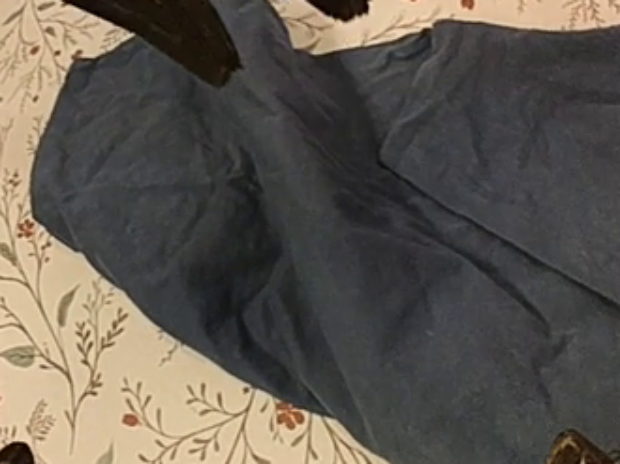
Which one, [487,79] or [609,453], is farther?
[487,79]

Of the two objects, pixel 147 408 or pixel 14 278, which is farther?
pixel 14 278

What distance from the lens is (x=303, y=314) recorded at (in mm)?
320

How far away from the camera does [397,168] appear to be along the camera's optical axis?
0.34 metres

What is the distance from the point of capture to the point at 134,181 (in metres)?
0.36

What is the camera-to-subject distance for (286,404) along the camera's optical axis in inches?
12.36

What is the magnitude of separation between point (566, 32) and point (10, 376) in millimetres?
399

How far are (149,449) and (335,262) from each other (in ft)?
0.48

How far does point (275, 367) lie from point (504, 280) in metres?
0.12

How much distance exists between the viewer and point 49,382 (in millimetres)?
359

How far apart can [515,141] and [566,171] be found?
0.03 metres

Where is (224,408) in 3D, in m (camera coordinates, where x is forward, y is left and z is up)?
(0.322, 0.043, -0.092)

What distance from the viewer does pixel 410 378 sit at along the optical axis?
259 mm

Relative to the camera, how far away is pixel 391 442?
258 mm

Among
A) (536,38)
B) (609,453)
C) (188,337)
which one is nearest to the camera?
(609,453)

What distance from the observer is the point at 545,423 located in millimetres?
243

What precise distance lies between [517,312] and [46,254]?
0.970 feet

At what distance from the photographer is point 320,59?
397 mm

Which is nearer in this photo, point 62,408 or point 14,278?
point 62,408

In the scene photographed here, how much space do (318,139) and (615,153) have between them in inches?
6.24

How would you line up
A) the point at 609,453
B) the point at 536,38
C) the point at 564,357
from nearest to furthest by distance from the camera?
the point at 609,453 < the point at 564,357 < the point at 536,38

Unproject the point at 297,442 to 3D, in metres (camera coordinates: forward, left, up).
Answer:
(0.304, 0.005, -0.103)

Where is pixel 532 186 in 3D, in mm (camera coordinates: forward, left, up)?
(320, -116, 22)
